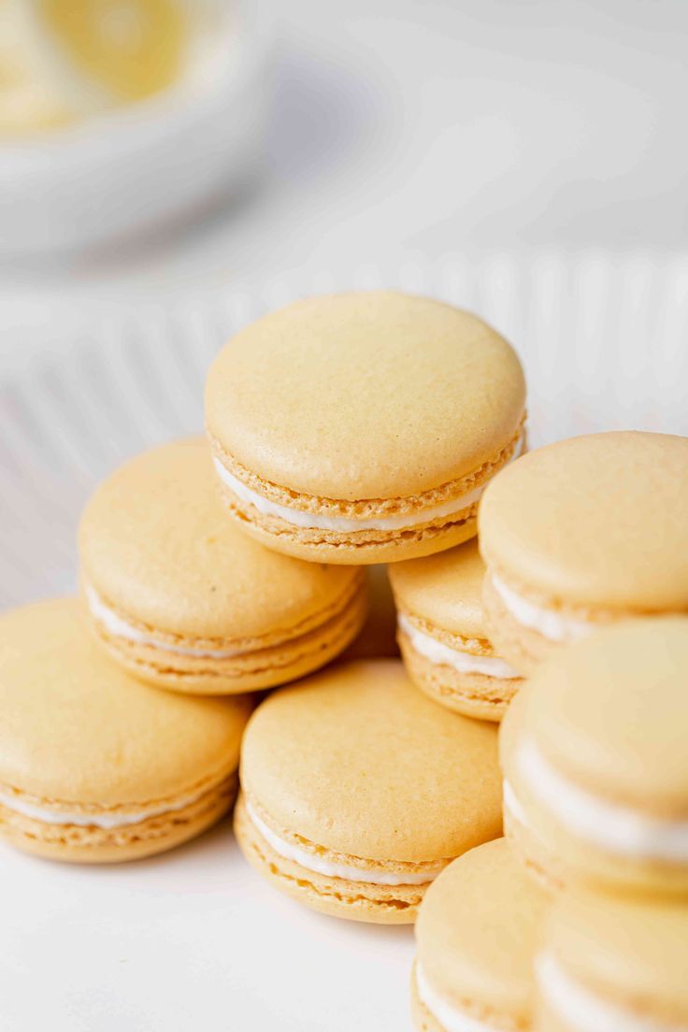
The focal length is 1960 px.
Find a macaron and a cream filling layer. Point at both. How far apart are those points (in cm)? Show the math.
Macaron: at (363, 424), depth ≈ 27.3 cm
Cream filling layer: at (344, 519), depth ≈ 27.3 cm
Difference in the image plane ≈ 1.4 cm
Depth difference = 27.3 − 27.3 = 0.0 cm
Total distance = √(difference in the image plane² + depth difference²) = √(1.4² + 0.0²) = 1.4 cm
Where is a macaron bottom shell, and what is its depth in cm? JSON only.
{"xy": [242, 663], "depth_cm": 28.7}
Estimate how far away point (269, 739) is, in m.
0.284
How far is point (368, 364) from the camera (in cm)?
28.3
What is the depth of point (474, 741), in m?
0.281
